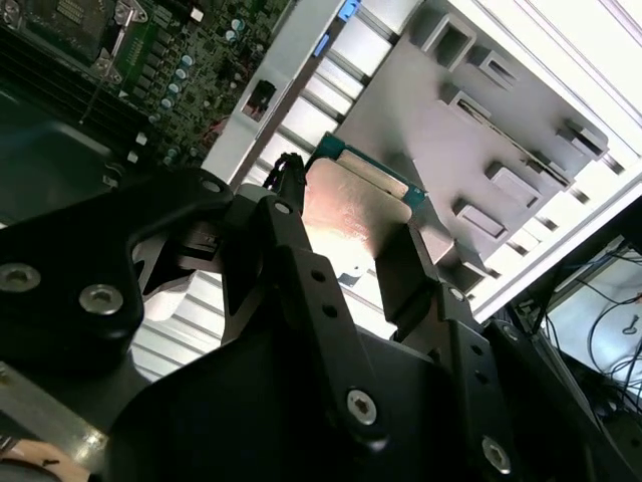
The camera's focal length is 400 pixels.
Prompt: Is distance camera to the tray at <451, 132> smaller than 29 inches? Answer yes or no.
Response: yes

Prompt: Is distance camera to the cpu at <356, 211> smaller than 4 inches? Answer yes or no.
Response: no

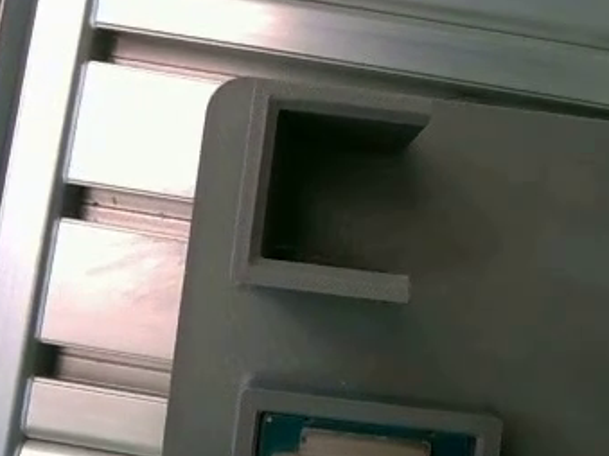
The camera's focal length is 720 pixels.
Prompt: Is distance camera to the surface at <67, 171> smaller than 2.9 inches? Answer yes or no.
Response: no

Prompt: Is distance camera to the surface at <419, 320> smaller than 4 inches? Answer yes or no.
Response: no

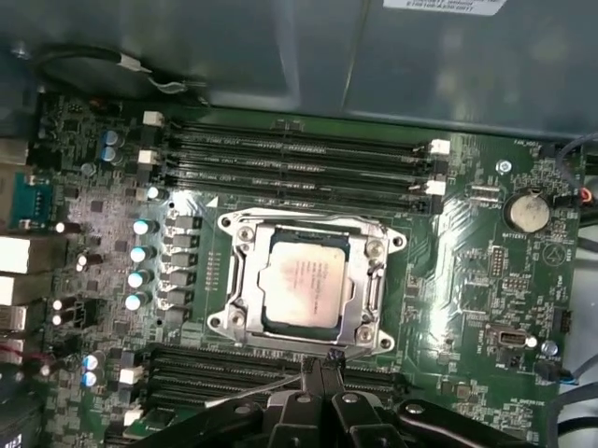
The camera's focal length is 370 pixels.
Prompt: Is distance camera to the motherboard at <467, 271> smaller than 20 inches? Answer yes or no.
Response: yes

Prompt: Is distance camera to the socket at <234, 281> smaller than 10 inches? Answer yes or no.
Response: yes

